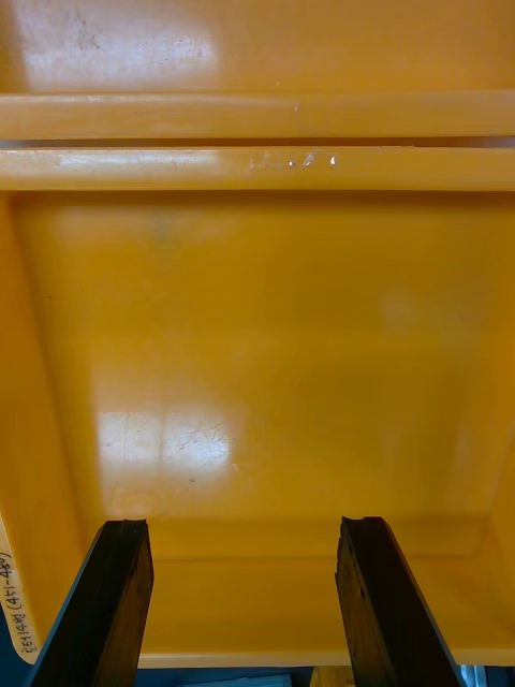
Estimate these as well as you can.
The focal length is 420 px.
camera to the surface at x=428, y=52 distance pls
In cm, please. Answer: 19.6 centimetres from the camera.
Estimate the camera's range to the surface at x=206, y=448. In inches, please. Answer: I'd estimate 11.0 inches.
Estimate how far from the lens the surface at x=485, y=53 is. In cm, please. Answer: Depth: 19.7 centimetres.
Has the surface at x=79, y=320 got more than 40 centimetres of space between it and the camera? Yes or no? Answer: No.
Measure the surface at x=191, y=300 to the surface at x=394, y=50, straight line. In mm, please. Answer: 159 millimetres or so.
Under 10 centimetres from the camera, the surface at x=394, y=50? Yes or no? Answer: No.
